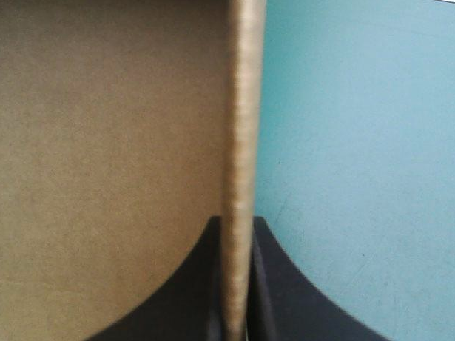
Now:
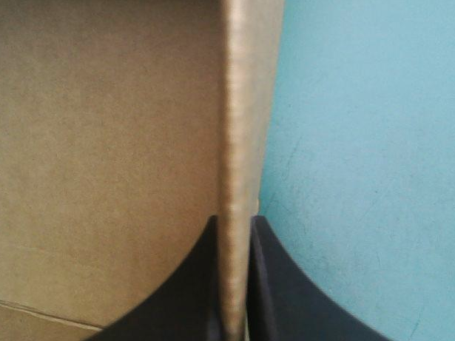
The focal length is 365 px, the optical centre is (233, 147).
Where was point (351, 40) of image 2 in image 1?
[340, 101]
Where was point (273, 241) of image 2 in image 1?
on the gripper
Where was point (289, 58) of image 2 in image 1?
[280, 117]
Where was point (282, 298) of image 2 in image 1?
on the gripper
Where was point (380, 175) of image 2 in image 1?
[368, 238]
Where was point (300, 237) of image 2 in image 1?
hidden
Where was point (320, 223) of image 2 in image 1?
hidden
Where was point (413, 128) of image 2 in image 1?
[400, 190]
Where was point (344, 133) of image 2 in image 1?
[332, 193]
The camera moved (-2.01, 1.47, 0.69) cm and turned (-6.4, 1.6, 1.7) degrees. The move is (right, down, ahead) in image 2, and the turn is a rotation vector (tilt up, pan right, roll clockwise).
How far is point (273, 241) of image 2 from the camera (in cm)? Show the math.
Same point in image 1: it moves with the camera, so can't triangulate
Depth by eye ≈ 10.0 cm
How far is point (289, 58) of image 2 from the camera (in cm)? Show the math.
Same point in image 1: (280, 117)
Lens distortion: small
Without the rotation = (280, 117) rotated by (6.4, -1.6, -1.7) degrees = (269, 74)
Disparity in x = 269 − 289 = -20 px
Pixels from centre = 269 − 233 = 36 px
Depth = (focal length × move right − pixels from centre × move ahead) ÷ disparity = (365 × (-2.01) − 36 × 0.69) ÷ (-20) = (-733.65 − 24.84) ÷ (-20) = -758.49 ÷ (-20) = 37.9 cm
